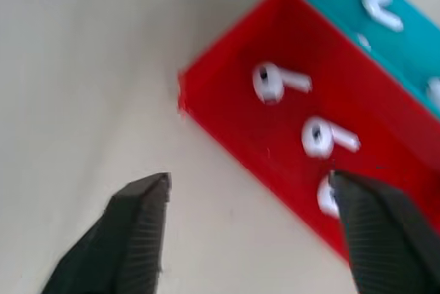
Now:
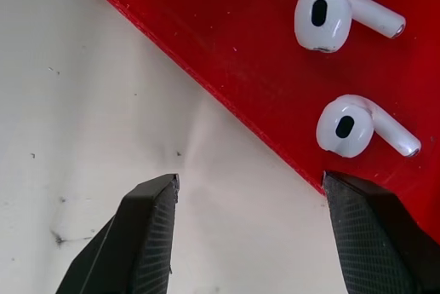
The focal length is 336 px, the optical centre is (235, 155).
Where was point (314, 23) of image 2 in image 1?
[314, 135]
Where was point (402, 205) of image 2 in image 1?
on the gripper
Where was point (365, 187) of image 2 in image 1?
on the gripper
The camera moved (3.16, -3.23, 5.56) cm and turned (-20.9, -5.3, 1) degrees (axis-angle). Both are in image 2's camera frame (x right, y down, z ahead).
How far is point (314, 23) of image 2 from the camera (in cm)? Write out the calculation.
In image 1: (314, 135)
Lens distortion: small
Without the rotation = (314, 135) rotated by (20.9, 5.3, -1) degrees = (356, -1)
Disparity in x = 356 - 314 = 42 px
Pixels from centre = 356 - 235 = 121 px
Depth = (focal length * move right - pixels from centre * move ahead) / disparity = (336 * 3.16 - 121 * 5.56) / 42 = (1061.76 - 672.76) / 42 = 389 / 42 = 9.3 cm
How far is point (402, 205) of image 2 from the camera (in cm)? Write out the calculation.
In image 1: it moves with the camera, so can't triangulate
Depth by eye: about 7.2 cm
